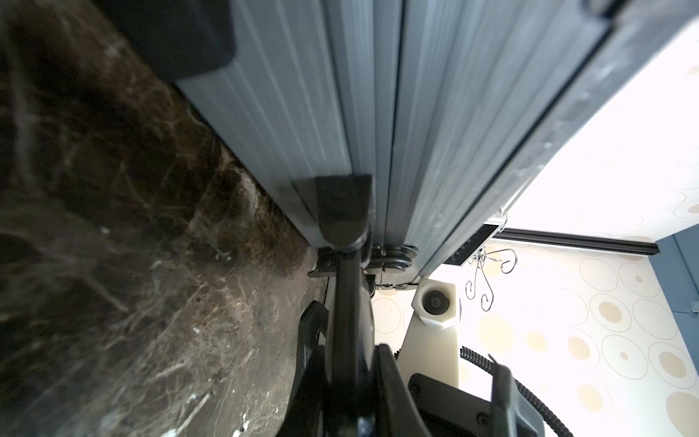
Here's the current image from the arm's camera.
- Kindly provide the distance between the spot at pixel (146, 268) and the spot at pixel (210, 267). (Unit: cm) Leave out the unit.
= 3.1
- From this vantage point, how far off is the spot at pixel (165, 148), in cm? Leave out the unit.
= 8.5
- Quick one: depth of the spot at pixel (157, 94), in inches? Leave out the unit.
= 3.2
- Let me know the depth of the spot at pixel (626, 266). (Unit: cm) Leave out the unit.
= 79.0
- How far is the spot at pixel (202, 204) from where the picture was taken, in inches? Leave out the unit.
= 4.1
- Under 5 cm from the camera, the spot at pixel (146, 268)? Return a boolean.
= false
